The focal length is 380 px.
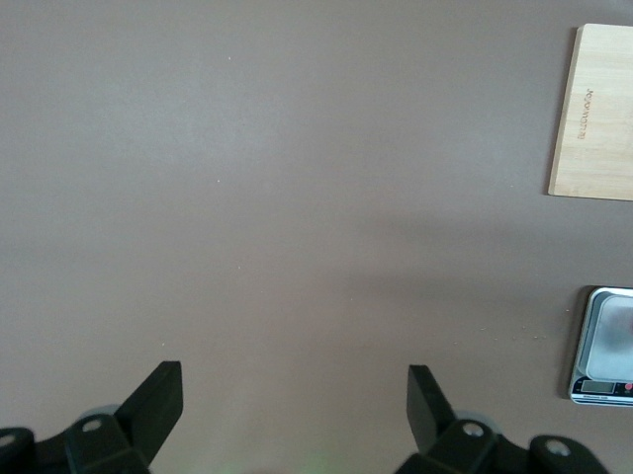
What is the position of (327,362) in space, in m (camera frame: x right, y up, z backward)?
(0.014, -0.202, -0.635)

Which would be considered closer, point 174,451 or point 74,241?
point 74,241

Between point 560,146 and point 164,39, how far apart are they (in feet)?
1.975

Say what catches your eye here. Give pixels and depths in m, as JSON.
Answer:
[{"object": "scale", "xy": [605, 346], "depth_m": 0.596}]

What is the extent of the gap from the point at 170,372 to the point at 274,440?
598 millimetres

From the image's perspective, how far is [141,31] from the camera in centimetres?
54.0

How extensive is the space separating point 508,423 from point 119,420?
71.8 centimetres

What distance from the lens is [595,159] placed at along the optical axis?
1.886ft

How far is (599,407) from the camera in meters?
0.656

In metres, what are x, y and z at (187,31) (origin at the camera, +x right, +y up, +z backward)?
(-0.188, 0.300, -0.541)

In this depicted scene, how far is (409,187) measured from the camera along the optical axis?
1.921ft

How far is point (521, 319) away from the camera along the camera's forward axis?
24.66 inches

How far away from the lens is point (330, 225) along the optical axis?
1.950ft

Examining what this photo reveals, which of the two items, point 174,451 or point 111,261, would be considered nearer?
point 111,261

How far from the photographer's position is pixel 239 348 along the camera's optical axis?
628 millimetres

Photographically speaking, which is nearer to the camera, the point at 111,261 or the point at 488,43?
the point at 488,43

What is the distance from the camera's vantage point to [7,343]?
62.1cm

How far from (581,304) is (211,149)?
640 mm
